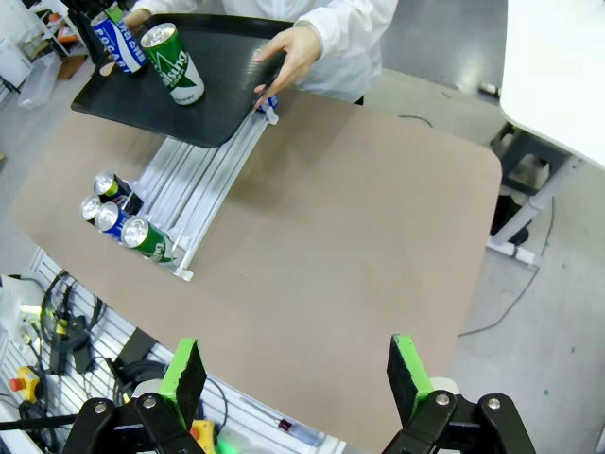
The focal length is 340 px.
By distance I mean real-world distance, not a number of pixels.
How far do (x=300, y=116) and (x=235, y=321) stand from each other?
0.43 m

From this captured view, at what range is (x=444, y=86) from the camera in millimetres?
1755

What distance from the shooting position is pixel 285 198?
63.2cm

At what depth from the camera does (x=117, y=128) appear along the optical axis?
2.565 feet

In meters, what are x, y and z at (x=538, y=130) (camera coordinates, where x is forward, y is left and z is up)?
(0.619, -0.528, 0.236)

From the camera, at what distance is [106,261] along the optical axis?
0.65 metres

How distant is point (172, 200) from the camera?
66.3 centimetres

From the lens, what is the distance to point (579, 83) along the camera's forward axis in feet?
2.13

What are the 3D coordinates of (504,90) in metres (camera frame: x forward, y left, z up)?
(0.668, -0.478, 0.344)

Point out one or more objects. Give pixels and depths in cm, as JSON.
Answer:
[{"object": "beige tabletop", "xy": [322, 218], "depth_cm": 60.8}]

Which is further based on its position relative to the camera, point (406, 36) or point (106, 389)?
point (406, 36)

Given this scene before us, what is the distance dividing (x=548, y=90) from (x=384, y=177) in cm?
53.8

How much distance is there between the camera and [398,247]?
57.1 cm

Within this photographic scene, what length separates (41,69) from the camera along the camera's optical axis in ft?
7.46

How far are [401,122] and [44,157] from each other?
0.99 metres

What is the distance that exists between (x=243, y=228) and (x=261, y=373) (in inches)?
10.20

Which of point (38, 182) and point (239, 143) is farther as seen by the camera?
point (38, 182)

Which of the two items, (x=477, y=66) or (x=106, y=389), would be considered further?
(x=477, y=66)
